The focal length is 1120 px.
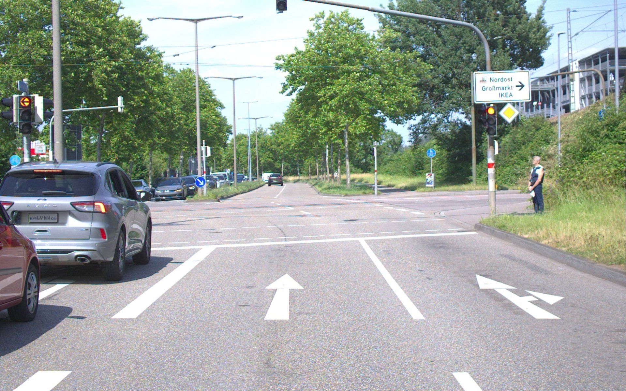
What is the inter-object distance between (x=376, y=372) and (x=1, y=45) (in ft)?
206

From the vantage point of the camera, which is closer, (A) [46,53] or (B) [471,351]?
(B) [471,351]

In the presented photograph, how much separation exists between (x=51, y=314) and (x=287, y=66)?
66612 millimetres

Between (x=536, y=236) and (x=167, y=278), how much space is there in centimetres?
945

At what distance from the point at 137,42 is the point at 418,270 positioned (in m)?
52.0

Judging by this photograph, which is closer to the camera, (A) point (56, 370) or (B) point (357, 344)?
(A) point (56, 370)

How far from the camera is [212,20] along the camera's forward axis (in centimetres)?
6250

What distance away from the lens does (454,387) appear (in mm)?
8023

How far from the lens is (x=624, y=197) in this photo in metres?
28.2

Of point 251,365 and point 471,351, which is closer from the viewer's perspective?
point 251,365

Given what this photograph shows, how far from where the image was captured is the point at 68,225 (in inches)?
572

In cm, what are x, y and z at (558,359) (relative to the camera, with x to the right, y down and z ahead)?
(202, 136, 910)

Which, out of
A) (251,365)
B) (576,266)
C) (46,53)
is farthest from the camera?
(46,53)

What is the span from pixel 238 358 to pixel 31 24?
58592mm

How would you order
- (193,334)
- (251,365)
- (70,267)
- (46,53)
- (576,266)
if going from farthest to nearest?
(46,53), (576,266), (70,267), (193,334), (251,365)

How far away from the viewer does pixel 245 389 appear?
783 cm

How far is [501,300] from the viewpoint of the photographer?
13.3m

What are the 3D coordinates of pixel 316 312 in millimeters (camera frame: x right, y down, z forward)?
(60, 1296, 12019)

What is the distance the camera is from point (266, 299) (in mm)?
13276

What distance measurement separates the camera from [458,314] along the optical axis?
1192 centimetres

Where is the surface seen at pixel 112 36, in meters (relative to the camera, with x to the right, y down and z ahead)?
(-11.78, -9.12, 66.23)

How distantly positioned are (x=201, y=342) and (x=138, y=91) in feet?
195

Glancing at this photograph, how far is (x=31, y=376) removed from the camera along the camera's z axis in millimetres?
8256
